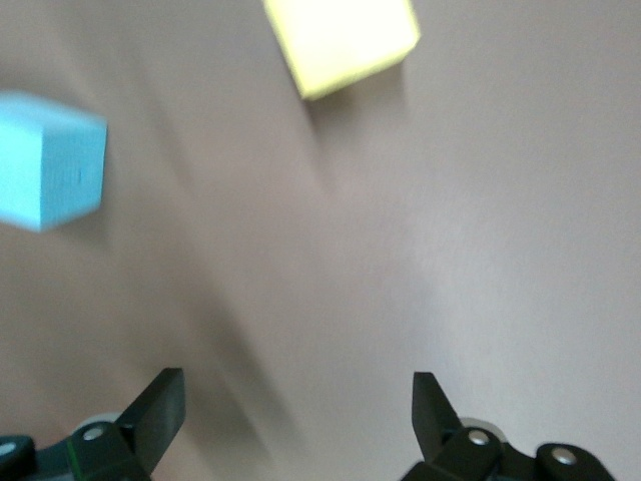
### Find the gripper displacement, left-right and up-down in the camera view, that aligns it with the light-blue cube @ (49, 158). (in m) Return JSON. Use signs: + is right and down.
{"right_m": -0.146, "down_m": -0.106}

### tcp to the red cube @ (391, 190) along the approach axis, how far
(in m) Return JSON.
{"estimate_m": null}

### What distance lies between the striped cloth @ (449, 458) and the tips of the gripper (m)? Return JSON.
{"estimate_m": null}

